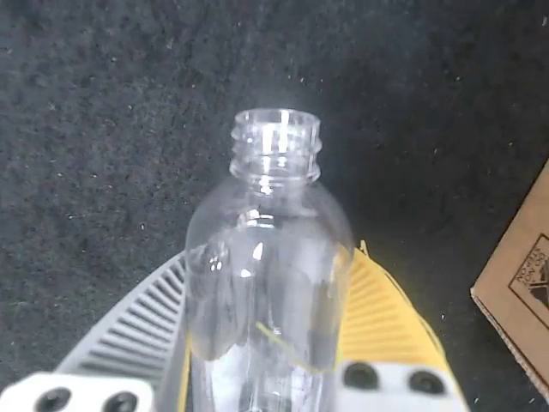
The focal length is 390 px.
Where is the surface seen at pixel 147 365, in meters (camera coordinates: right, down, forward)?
(-0.025, 0.035, 0.084)

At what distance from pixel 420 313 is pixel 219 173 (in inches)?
4.00

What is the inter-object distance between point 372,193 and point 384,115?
28mm

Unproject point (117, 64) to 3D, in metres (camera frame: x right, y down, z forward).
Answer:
(-0.047, -0.044, 0.126)

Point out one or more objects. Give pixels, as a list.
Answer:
- clear bottle (267, 257)

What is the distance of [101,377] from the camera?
0.252 feet

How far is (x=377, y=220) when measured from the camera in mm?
147

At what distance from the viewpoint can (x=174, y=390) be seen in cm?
8.5

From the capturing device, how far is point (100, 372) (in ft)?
0.258

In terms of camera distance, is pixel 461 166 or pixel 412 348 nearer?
pixel 412 348

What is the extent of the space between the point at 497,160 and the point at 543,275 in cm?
4.2

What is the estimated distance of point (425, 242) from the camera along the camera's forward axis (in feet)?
0.493

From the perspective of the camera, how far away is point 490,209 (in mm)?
145

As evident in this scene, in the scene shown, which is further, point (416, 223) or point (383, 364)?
point (416, 223)

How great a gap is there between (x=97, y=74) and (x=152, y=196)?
45mm

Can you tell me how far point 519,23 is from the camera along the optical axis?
0.121m

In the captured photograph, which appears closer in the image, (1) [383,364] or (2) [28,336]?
(1) [383,364]

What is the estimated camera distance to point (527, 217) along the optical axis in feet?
0.443
